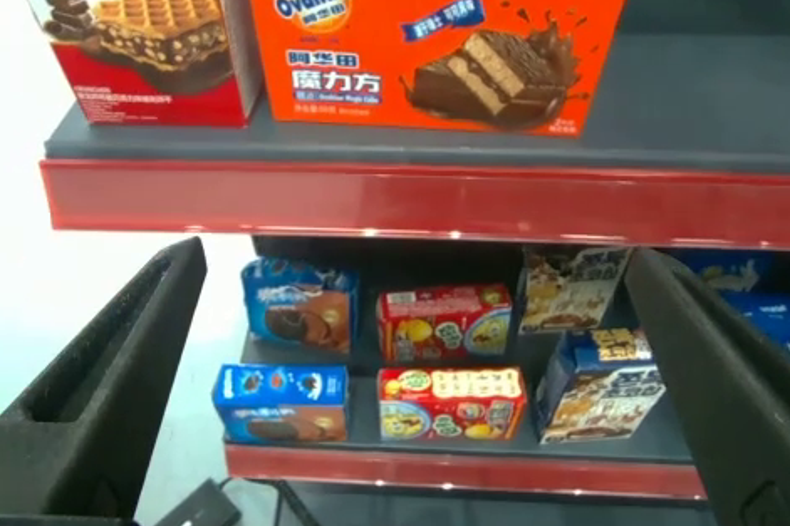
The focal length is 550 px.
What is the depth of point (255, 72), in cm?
28.7
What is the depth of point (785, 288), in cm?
55.8
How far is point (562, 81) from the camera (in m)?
0.245
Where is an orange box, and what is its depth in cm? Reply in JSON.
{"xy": [445, 57], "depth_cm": 24.5}
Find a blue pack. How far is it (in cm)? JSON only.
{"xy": [280, 402], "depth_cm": 48.6}
